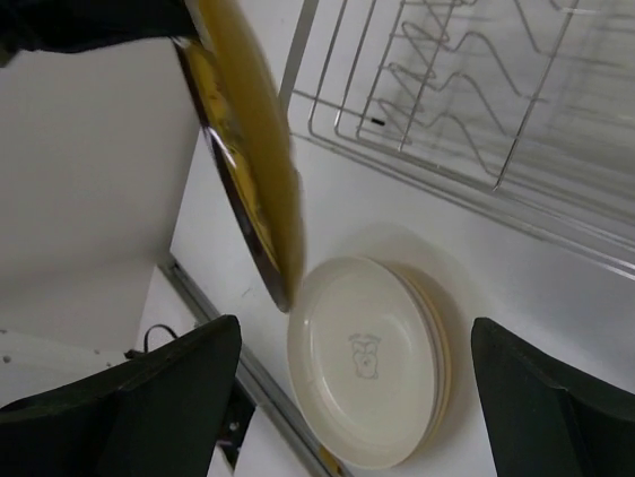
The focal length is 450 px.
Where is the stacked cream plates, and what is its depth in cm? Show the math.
Position in the image: (367, 362)
Opposite edges: (368, 259), (368, 467)
Size in the image = 467 - 259 = 208 px
Real size: about 19.3 cm
Distance from the camera = focal length * real size / size in the image = 450 * 19.3 / 208 = 41.8 cm
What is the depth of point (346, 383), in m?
0.451
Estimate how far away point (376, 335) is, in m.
0.425
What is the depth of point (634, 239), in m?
0.296
